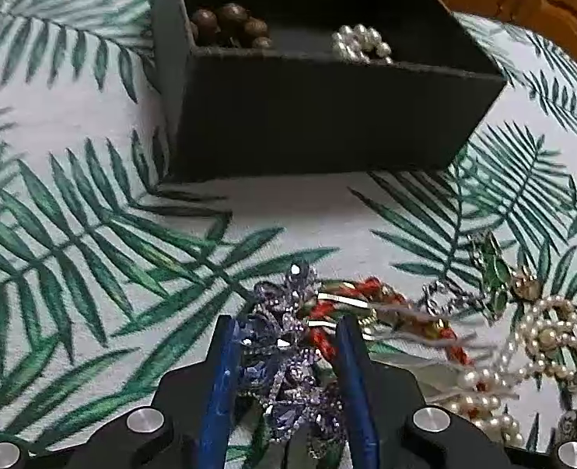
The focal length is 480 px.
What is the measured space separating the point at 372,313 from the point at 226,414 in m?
0.081

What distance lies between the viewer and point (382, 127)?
17.6 cm

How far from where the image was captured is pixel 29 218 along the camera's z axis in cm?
14.5

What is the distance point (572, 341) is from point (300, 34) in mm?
209

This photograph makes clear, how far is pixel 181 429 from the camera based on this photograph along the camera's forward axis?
8.1 centimetres

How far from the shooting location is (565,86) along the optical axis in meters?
0.334

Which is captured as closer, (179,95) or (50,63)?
(179,95)

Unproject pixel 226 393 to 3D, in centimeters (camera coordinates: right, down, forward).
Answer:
(-1.3, 3.2, 9.4)

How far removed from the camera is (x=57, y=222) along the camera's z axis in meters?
0.147

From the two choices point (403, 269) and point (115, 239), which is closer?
point (115, 239)

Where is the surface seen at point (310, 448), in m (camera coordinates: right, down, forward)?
(0.006, 0.059, 0.122)

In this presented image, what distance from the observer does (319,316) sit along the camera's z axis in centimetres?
14.3

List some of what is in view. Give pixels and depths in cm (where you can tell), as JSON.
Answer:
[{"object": "purple crystal ornament", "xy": [289, 366], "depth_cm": 12.2}, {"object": "black open box", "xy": [335, 101], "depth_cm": 15.7}, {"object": "pearl bracelet", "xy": [362, 44]}]

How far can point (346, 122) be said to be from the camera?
0.552 ft

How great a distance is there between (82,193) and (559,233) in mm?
219

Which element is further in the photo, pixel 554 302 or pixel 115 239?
pixel 554 302

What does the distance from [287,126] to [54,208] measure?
0.280ft

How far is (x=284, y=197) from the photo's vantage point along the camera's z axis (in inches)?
7.09
